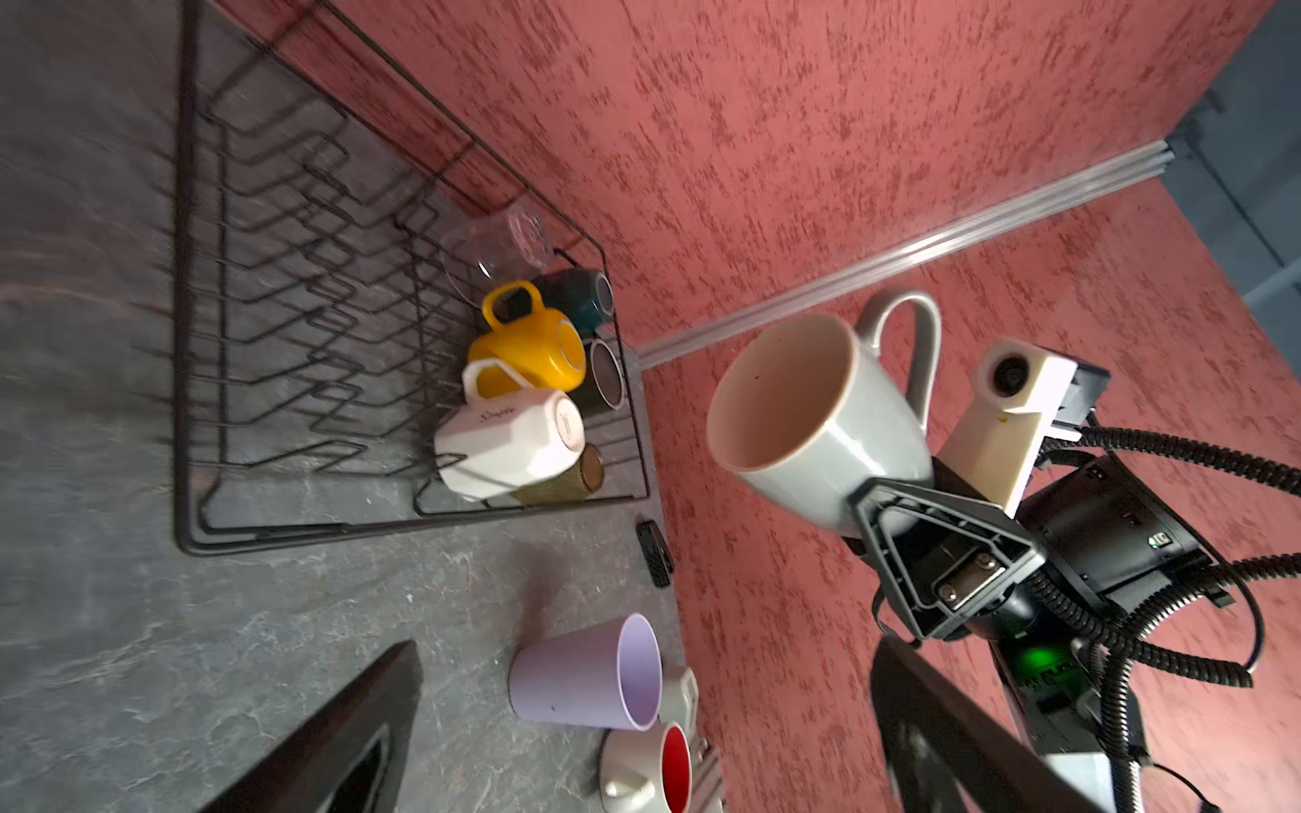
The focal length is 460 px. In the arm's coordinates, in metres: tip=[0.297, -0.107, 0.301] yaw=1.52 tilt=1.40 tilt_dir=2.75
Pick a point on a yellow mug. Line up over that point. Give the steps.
Yellow mug: at (528, 344)
Where the gripper would land: (23, 765)
Error right in the picture: about 0.118 m
Error up in the picture: about 0.307 m
Picture right, in the arm's axes = (cos(yaw), sin(yaw)) = (cos(1.52), sin(1.52)) = (0.051, 0.999)
Picture up, in the arm's axes = (-sin(yaw), cos(yaw)) = (-0.999, 0.051)
Move = error right * picture right + error up * picture up = 0.118 * (0.051, 0.999) + 0.307 * (-0.999, 0.051) = (-0.301, 0.134) m
New position = tip + move = (0.297, -0.107) + (-0.301, 0.134) = (-0.004, 0.027) m
Length of the move = sqrt((-0.301)^2 + 0.134^2) = 0.329 m
Lined up before moving (within 0.02 m)? 0.329 >= 0.02, so no
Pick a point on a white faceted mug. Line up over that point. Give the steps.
White faceted mug: at (506, 436)
Where the gripper would land: (23, 765)
Error right in the picture: about 0.119 m
Error up in the picture: about 0.205 m
Picture right, in the arm's axes = (cos(yaw), sin(yaw)) = (cos(1.52), sin(1.52)) = (0.051, 0.999)
Picture up, in the arm's axes = (-sin(yaw), cos(yaw)) = (-0.999, 0.051)
Move = error right * picture right + error up * picture up = 0.119 * (0.051, 0.999) + 0.205 * (-0.999, 0.051) = (-0.199, 0.129) m
New position = tip + move = (0.297, -0.107) + (-0.199, 0.129) = (0.098, 0.022) m
Length of the move = sqrt((-0.199)^2 + 0.129^2) = 0.237 m
Lined up before moving (within 0.02 m)? 0.237 >= 0.02, so no
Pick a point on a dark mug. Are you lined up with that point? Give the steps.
Dark mug: at (605, 376)
Where the gripper would land: (23, 765)
Error right in the picture: about 0.224 m
Error up in the picture: about 0.354 m
Picture right, in the arm's axes = (cos(yaw), sin(yaw)) = (cos(1.52), sin(1.52)) = (0.051, 0.999)
Picture up, in the arm's axes = (-sin(yaw), cos(yaw)) = (-0.999, 0.051)
Move = error right * picture right + error up * picture up = 0.224 * (0.051, 0.999) + 0.354 * (-0.999, 0.051) = (-0.342, 0.242) m
New position = tip + move = (0.297, -0.107) + (-0.342, 0.242) = (-0.045, 0.135) m
Length of the move = sqrt((-0.342)^2 + 0.242^2) = 0.419 m
Lined up (within 0.02 m)? 0.419 >= 0.02, so no
